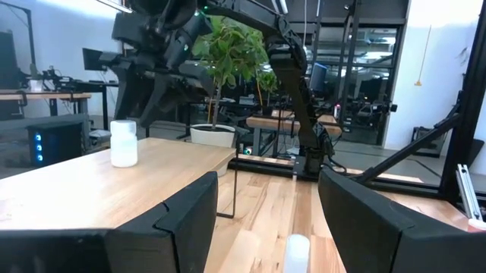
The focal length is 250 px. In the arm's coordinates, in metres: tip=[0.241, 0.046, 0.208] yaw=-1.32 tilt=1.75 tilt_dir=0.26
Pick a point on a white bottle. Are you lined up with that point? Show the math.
White bottle: at (124, 142)
Where the gripper would land if it went straight down: below the image
Error right in the image ≈ -0.169 m
Error up in the image ≈ 0.214 m
Image right, in the arm's axes = (cos(yaw), sin(yaw)) = (cos(-1.32), sin(-1.32)) = (0.248, -0.969)
Image up, in the arm's axes = (-sin(yaw), cos(yaw)) = (0.969, 0.248)
Move = error right · image right + error up · image up = -0.169 · (0.248, -0.969) + 0.214 · (0.969, 0.248) = (0.165, 0.217) m
Target = tip + move = (0.241, 0.046) + (0.165, 0.217) = (0.406, 0.263) m
Length of the move = √(0.165² + 0.217²) = 0.273 m
Lined up (within 0.02 m)? 0.273 ≥ 0.02, so no
